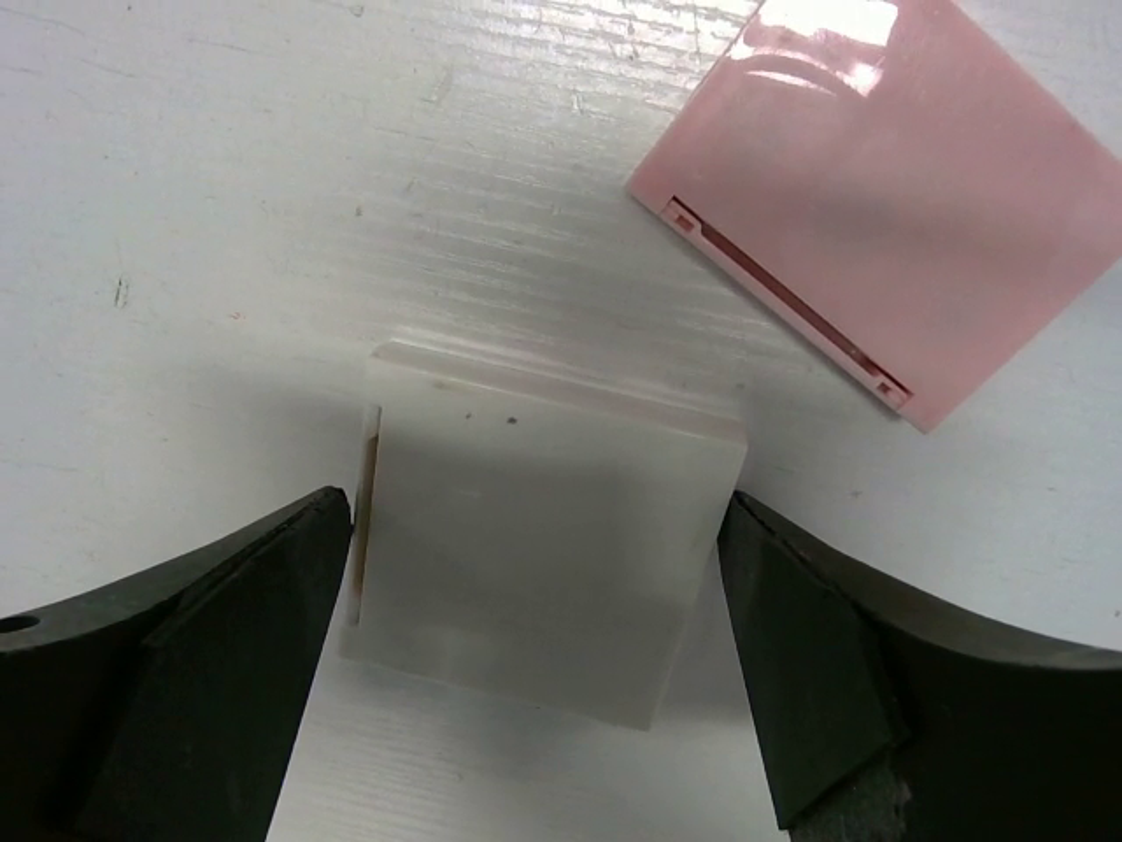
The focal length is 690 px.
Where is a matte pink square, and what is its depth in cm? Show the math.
Position in the image: (866, 162)
Edges: (730, 48), (1055, 316)
Span in pixels = sqrt((1055 - 730)^2 + (316 - 48)^2) = 421 px
True span ≈ 7.3 cm
Depth = focal length * true span / span in pixels = 690 * 7.3 / 421 = 12.0 cm
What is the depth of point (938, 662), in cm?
6.5
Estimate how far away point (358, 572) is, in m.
0.158
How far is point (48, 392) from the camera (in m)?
0.155
